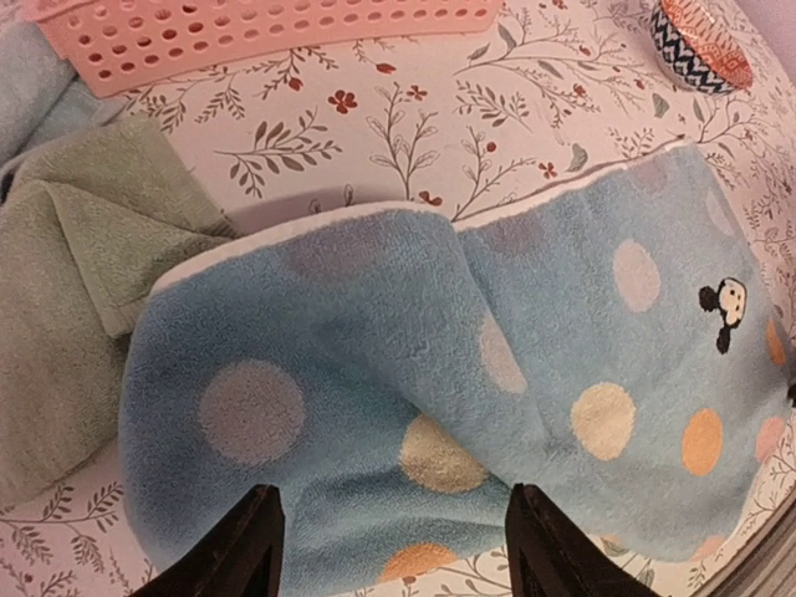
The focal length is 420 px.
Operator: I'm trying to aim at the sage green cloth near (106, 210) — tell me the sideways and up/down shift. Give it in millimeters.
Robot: 126mm to the left, then 53mm up
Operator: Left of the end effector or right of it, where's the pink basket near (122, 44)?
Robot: left
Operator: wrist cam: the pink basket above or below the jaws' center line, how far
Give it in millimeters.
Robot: 135mm up
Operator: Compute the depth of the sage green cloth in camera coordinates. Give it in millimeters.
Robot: roughly 154mm
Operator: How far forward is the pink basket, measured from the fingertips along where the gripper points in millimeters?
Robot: roughly 144mm
